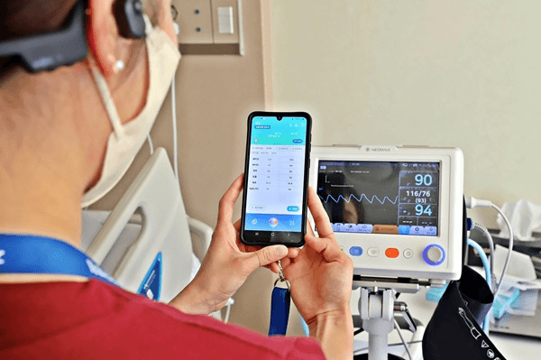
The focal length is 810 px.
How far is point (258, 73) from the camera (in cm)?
144.1
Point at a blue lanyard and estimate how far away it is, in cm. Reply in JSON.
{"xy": [279, 306], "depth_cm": 98.7}
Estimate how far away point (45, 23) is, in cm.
67.6
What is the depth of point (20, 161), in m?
0.696
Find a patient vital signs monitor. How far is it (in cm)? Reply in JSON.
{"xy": [395, 207], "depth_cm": 106.8}
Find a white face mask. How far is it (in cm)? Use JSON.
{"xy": [141, 122], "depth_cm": 76.5}
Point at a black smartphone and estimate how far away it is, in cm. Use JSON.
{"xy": [275, 178], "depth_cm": 102.5}
